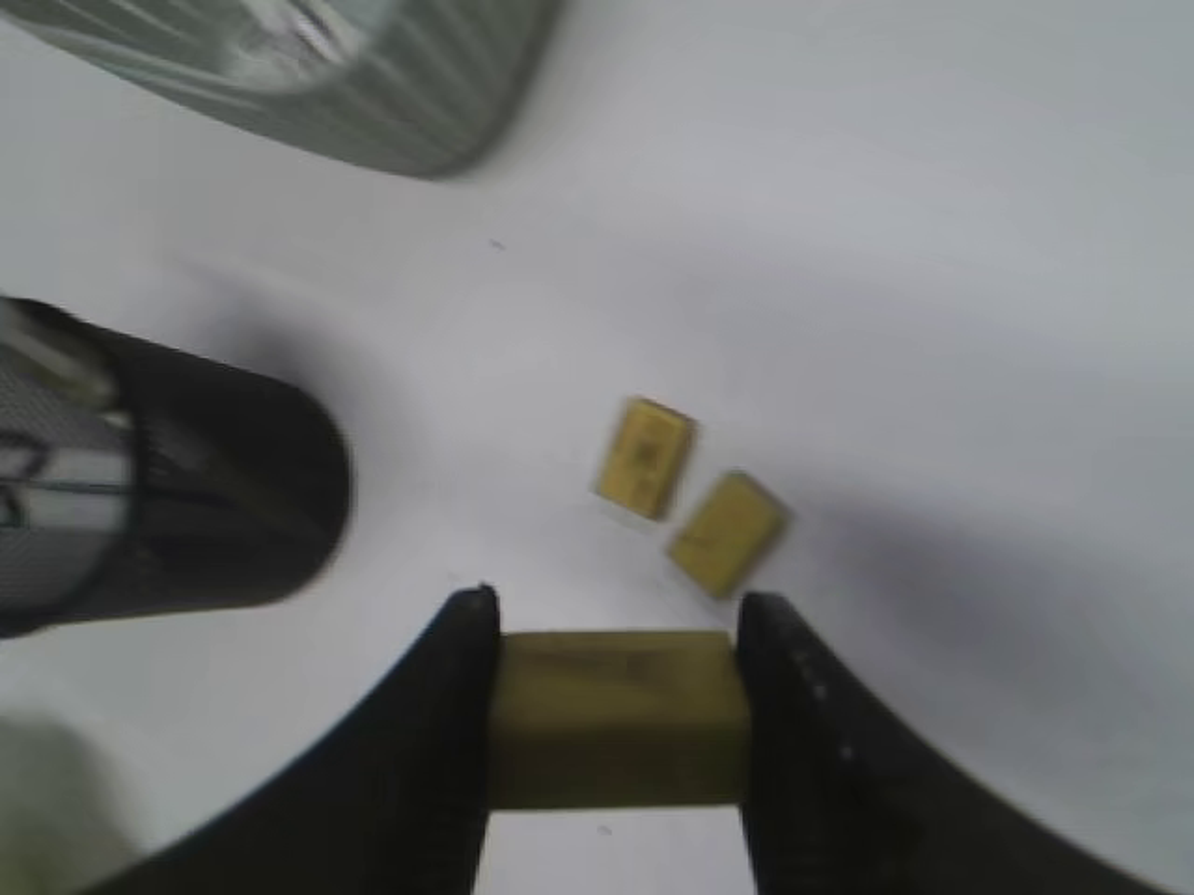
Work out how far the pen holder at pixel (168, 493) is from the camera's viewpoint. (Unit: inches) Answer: It's about 9.0 in away.
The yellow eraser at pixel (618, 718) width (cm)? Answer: About 2.0 cm, judging by the image.
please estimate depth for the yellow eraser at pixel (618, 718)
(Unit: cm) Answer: 10.1 cm from the camera.
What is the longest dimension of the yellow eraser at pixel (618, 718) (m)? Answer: Maybe 0.028 m.
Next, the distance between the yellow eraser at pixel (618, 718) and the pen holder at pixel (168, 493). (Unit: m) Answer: Around 0.169 m, point to point.
